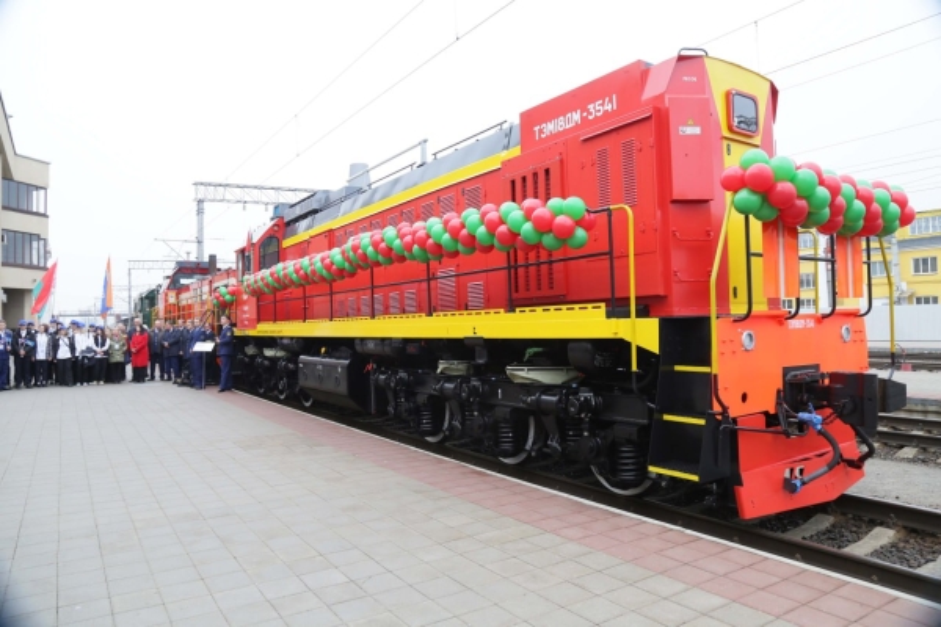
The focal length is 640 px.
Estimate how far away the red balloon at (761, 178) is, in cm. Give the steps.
Edge pixels: (744, 178), (774, 178)
Physical span: about 21.0 cm
Span in pixels = 774 - 744 = 30 px
Depth = focal length * physical span / span in pixels = 640 * 21.0 / 30 = 448.0 cm
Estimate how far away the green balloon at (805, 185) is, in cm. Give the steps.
Edge pixels: (806, 169), (806, 199)
Physical span: about 21.7 cm
Span in pixels = 199 - 169 = 30 px
Depth = focal length * physical span / span in pixels = 640 * 21.7 / 30 = 462.9 cm
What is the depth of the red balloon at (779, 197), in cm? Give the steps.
Edge pixels: (766, 195), (797, 195)
Physical span: about 21.6 cm
Span in pixels = 797 - 766 = 31 px
Depth = focal length * physical span / span in pixels = 640 * 21.6 / 31 = 445.9 cm
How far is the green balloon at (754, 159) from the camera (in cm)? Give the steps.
Edge pixels: (739, 165), (768, 157)
Physical span: about 21.8 cm
Span in pixels = sqrt((768 - 739)^2 + (165 - 157)^2) = 30 px
Depth = focal length * physical span / span in pixels = 640 * 21.8 / 30 = 465.1 cm
